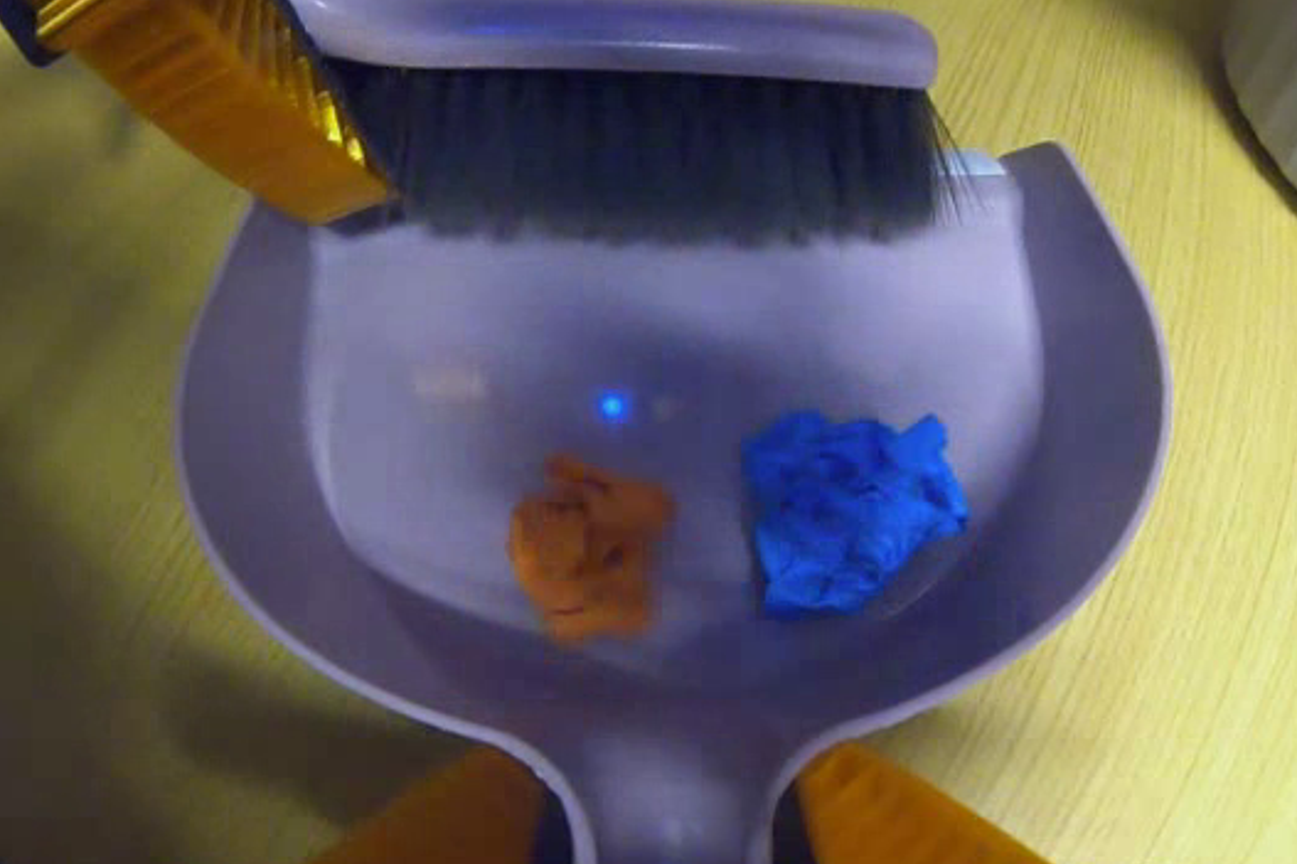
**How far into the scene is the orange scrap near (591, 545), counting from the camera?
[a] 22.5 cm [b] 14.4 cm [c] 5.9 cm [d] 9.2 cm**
b

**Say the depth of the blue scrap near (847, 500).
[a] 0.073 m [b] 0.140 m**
b

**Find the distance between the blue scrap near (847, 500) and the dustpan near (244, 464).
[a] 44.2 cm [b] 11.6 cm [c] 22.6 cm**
b

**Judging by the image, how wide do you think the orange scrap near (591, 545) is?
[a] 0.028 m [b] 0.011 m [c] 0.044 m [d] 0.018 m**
a

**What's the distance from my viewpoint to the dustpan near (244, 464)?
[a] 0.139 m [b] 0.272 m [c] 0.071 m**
a

